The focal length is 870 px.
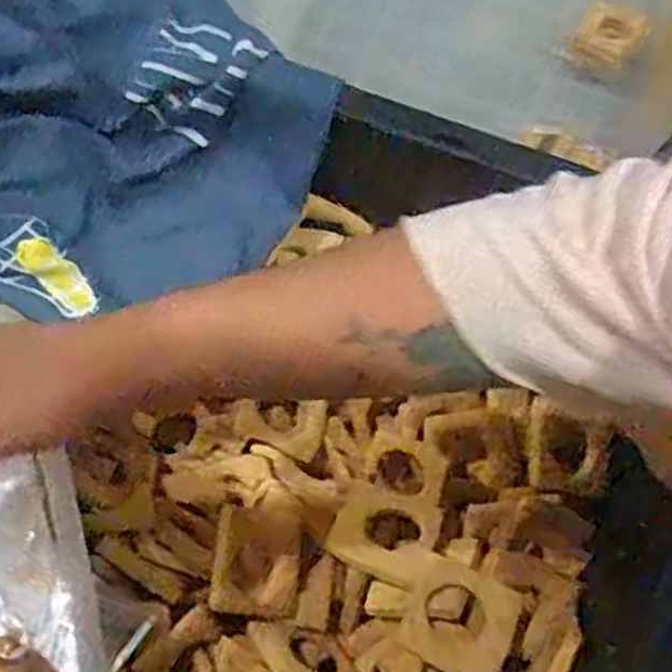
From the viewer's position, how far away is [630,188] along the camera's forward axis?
13.26 inches

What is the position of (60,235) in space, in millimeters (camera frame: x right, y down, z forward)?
(-183, -66, 552)

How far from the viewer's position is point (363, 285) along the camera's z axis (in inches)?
13.48

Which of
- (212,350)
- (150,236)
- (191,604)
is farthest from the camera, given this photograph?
(150,236)

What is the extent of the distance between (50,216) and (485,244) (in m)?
0.325

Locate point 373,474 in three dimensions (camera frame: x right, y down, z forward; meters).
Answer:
(0.022, 0.091, 0.596)

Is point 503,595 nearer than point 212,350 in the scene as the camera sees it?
No

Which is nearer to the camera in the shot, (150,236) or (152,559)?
(152,559)

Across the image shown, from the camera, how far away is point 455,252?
1.103 ft

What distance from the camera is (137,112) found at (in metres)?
0.545

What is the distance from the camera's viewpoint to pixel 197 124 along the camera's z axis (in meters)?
0.552

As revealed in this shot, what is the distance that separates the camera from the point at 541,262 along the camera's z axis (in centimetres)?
32.7

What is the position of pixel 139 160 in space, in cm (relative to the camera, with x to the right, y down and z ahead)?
(-13.0, -11.6, 55.5)

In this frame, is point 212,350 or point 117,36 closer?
point 212,350

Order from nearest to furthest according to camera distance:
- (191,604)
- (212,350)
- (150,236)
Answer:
(212,350), (191,604), (150,236)

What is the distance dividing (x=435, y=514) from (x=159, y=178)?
27.8cm

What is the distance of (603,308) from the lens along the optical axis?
322mm

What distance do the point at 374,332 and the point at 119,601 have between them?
0.261 meters

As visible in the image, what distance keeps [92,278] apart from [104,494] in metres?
0.142

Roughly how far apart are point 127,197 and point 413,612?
12.32 inches

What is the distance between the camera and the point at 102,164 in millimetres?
551

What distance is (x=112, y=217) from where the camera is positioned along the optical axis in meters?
0.561

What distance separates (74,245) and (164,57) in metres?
0.135
